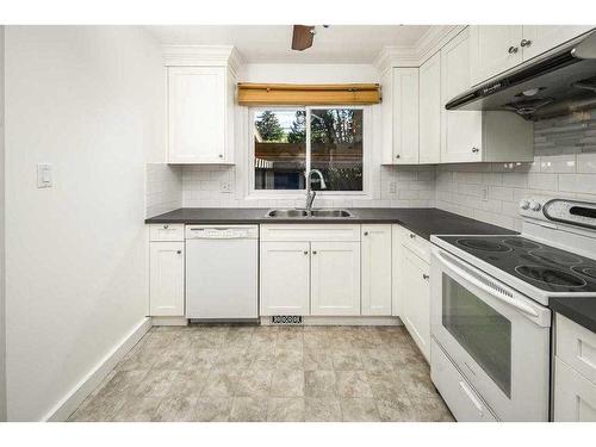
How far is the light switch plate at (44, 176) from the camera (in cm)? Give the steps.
Endpoints: (44, 163), (44, 188)
Real size ≈ 10.8 cm
Size in the image = 188 - 163 = 25 px
Focal length ≈ 380 px
Distance = focal length · real size / size in the image = 380 · 10.8 / 25 = 164.2 cm
